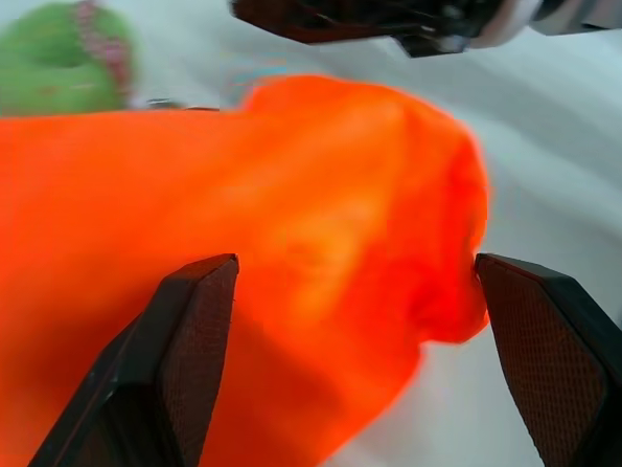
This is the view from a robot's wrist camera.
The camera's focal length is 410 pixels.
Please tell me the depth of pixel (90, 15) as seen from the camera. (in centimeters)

20.9 cm

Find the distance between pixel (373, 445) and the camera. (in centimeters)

12.7 cm

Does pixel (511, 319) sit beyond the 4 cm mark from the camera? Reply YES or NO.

YES

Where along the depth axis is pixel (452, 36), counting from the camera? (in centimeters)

16.9 cm

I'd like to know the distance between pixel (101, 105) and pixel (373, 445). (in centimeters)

17.6 cm

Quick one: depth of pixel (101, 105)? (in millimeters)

184 mm

